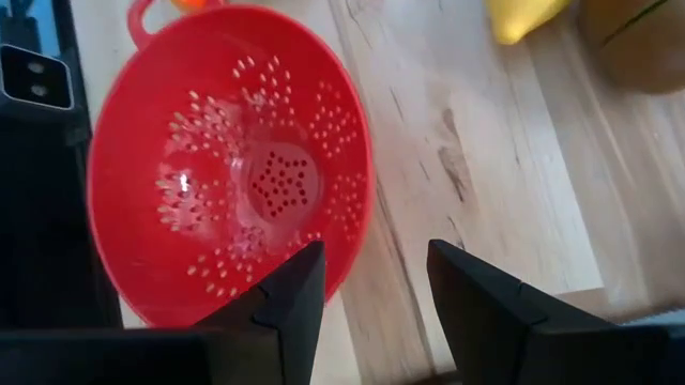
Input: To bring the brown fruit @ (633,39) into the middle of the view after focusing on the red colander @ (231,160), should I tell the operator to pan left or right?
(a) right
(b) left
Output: (a) right
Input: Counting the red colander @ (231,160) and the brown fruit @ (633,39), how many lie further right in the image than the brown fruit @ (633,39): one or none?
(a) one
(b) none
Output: (b) none
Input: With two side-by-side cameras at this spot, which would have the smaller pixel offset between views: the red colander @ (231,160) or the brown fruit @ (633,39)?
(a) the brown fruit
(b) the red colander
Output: (b) the red colander
